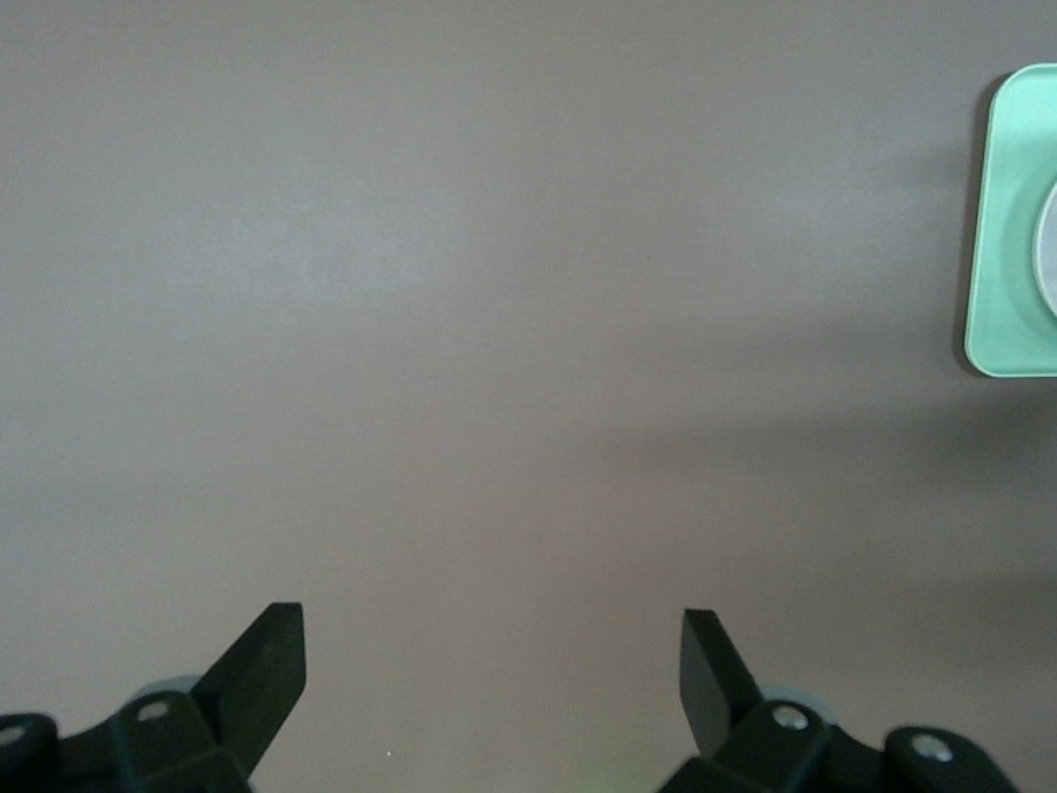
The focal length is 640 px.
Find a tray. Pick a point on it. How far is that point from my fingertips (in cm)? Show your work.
Where the fingertips would meet: at (493, 645), depth ≈ 16.4 cm
Tray: at (1004, 248), depth ≈ 57.0 cm
Ahead = object depth − fingertip depth = 57.0 − 16.4 = 40.6 cm
Right of the fingertips ≈ 43.4 cm
Down from the fingertips ≈ -20.1 cm
Straight-line distance = √(ahead² + right² + down²) = √(40.6² + 43.4² + (-20.1)²) = 62.7 cm
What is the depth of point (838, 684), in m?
0.641
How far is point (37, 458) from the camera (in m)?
0.604
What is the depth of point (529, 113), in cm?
55.4
